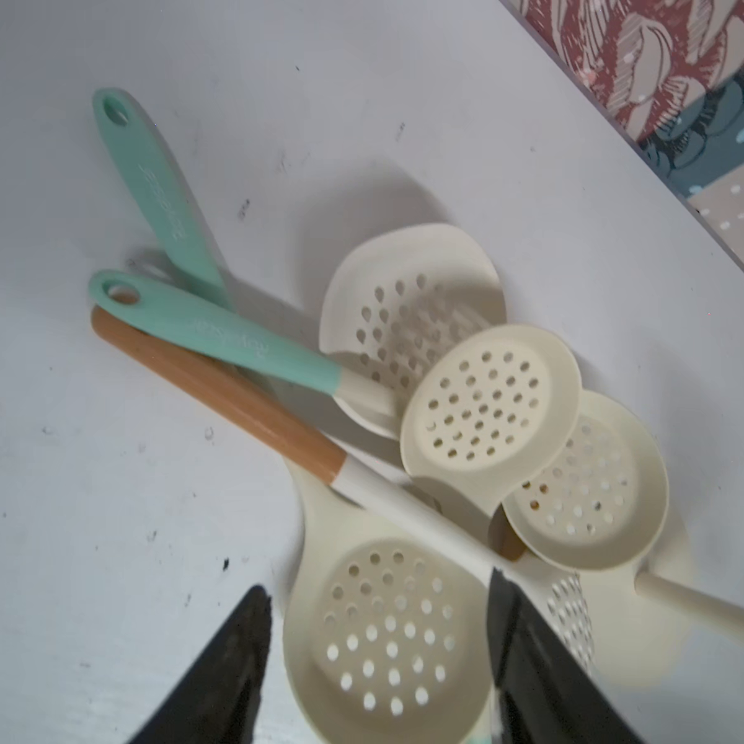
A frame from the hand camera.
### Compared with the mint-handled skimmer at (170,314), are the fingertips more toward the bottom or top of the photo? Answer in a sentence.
The fingertips are nearer the bottom of the photo than the mint-handled skimmer at (170,314).

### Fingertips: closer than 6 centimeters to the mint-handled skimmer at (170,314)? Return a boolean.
false

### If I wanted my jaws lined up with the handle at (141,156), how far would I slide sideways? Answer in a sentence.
I'd say 11.2 centimeters left.

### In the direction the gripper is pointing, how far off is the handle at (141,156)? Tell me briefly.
Close to 15.4 centimeters.

